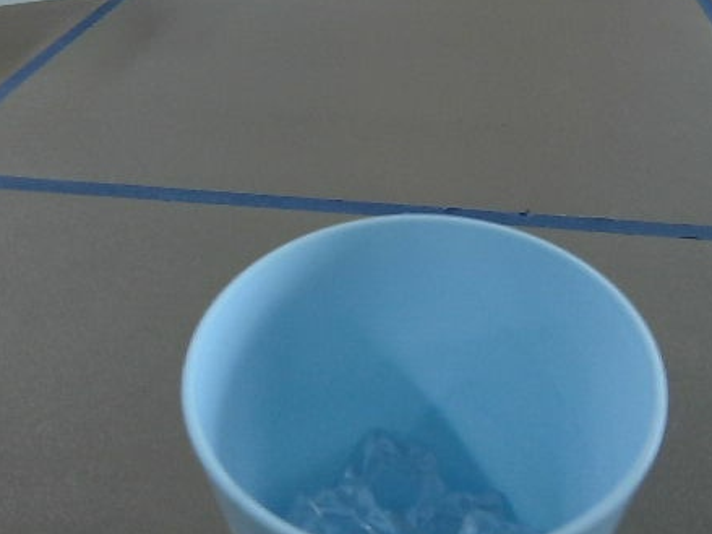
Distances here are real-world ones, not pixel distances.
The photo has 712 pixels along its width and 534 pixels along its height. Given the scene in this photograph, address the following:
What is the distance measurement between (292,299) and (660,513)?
0.12 m

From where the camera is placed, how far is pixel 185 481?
213 millimetres

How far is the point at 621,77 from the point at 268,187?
0.724ft

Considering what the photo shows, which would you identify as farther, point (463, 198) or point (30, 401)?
point (463, 198)

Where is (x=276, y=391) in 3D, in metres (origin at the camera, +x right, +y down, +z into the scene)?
(-0.016, 0.025, 0.151)

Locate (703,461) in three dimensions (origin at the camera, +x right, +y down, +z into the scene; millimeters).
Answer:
(99, 56, 211)

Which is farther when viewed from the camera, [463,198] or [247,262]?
[463,198]

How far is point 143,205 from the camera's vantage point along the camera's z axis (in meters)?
0.32

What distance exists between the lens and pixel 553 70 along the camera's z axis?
1.388 ft

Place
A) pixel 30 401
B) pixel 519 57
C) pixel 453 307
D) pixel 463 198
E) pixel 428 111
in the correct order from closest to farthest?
pixel 453 307 → pixel 30 401 → pixel 463 198 → pixel 428 111 → pixel 519 57

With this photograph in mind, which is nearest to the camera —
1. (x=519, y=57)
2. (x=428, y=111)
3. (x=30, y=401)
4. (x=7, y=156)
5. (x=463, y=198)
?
(x=30, y=401)

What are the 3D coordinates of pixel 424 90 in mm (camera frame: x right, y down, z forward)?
(37, -96, 406)

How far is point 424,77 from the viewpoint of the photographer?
0.42 metres

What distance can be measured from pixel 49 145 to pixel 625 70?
0.31 metres

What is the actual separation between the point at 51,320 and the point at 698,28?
16.75 inches

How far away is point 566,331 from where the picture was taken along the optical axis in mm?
145

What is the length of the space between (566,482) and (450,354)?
36mm

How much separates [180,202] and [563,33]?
28.0cm

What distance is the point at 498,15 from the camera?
49.5 cm

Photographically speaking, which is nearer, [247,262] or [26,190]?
[247,262]

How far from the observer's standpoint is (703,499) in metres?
0.20

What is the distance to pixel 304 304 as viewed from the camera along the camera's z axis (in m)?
0.15

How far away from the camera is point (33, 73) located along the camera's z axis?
42.5cm
